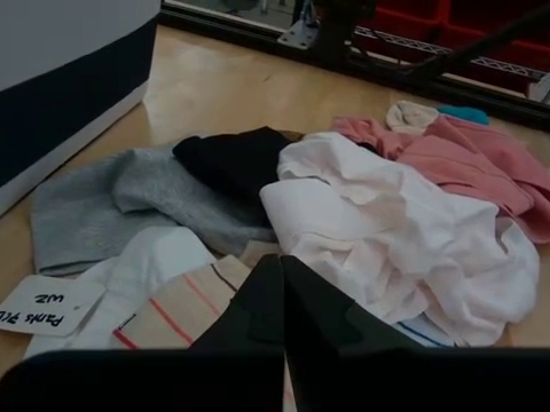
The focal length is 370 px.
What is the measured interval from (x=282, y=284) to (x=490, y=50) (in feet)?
1.955

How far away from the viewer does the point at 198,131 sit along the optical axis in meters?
0.366

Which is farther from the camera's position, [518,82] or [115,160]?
[518,82]

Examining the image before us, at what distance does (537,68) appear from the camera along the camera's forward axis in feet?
5.680

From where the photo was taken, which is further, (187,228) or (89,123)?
(89,123)

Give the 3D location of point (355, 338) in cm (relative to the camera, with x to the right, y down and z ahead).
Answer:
(1.3, 2.2, 6.2)

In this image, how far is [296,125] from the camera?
0.419 metres

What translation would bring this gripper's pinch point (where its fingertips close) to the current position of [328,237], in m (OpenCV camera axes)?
(0.026, -0.003, 0.098)

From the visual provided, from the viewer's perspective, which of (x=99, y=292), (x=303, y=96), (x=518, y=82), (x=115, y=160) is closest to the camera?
(x=99, y=292)

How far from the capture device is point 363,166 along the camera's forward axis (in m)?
0.277

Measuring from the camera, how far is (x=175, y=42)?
1.842 feet

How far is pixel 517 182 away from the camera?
0.334m

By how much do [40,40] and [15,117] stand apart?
0.044 meters

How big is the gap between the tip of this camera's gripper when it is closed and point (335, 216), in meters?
0.118

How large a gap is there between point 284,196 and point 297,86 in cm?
33.3

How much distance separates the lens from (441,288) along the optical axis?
0.701ft

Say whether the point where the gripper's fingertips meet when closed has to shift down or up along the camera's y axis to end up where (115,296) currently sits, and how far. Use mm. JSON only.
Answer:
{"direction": "down", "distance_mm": 26}

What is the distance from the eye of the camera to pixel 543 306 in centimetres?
27.5

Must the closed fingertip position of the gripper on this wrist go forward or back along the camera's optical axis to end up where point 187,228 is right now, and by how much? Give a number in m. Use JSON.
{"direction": "forward", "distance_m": 0.109}

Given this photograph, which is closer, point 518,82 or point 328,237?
point 328,237

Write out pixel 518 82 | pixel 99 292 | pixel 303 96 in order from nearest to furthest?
pixel 99 292
pixel 303 96
pixel 518 82

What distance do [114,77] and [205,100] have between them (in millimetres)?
141

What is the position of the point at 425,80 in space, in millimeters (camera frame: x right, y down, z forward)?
(230, -192, 585)

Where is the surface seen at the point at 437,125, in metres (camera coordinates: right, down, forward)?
(0.157, -0.079, 0.372)

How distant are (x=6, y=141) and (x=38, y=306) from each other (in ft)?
0.306

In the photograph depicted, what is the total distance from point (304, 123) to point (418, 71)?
0.266 m

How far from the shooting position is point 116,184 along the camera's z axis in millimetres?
246
